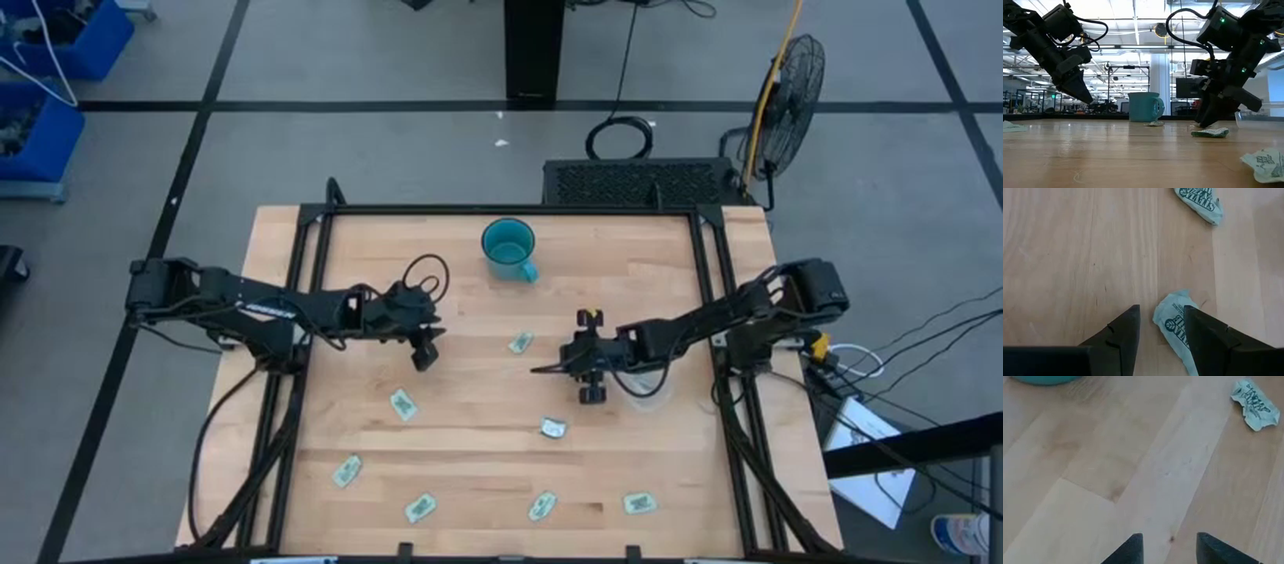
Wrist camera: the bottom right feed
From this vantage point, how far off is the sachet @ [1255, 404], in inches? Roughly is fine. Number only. 9
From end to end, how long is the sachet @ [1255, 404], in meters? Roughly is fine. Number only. 0.05
